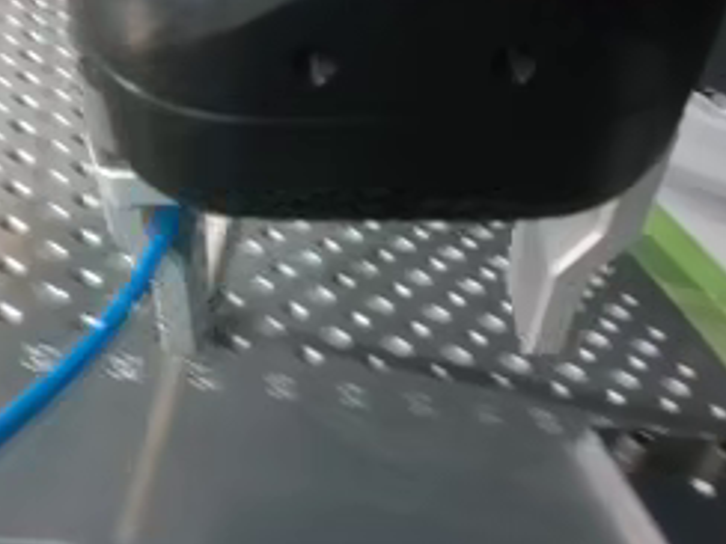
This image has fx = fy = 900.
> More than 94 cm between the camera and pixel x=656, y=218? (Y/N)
N
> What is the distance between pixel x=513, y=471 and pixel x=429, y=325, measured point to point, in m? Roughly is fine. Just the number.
0.06
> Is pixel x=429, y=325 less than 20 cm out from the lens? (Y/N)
N
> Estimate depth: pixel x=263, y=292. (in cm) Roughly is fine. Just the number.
26
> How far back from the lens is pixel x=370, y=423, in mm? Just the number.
231
